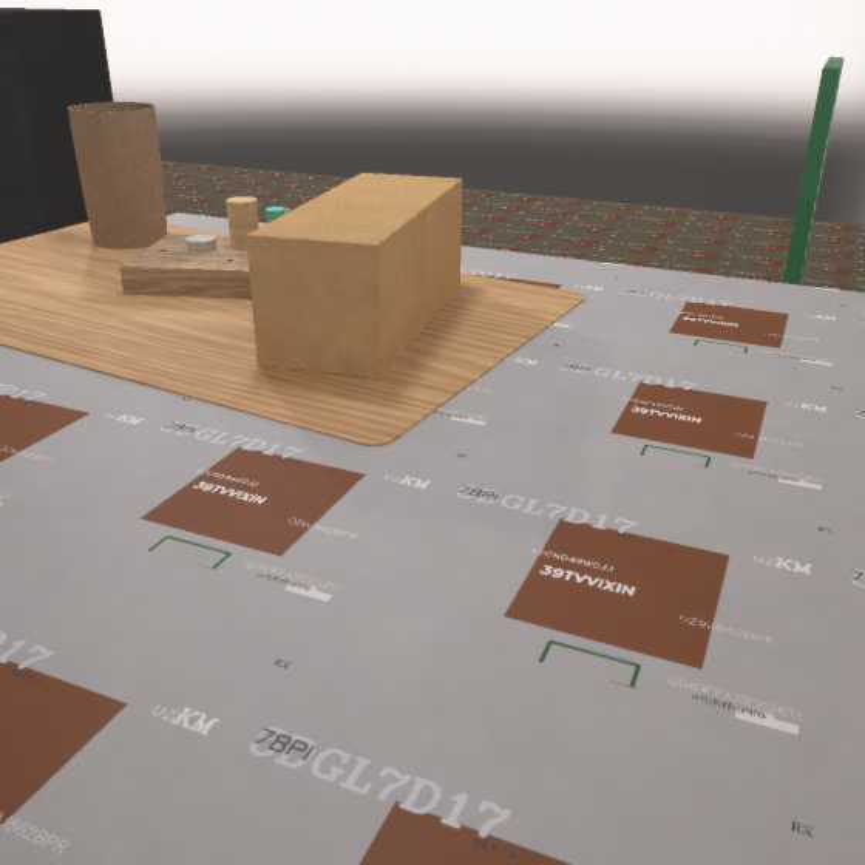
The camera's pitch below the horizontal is 26 degrees.
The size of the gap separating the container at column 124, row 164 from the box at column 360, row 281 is 25.7 cm.
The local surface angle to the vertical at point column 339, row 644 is 90 degrees.
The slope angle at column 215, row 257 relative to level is 3 degrees.
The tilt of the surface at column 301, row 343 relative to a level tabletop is 90 degrees.
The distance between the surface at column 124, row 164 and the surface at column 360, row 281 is 44.2 cm.
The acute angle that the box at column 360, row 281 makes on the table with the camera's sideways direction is 75 degrees.
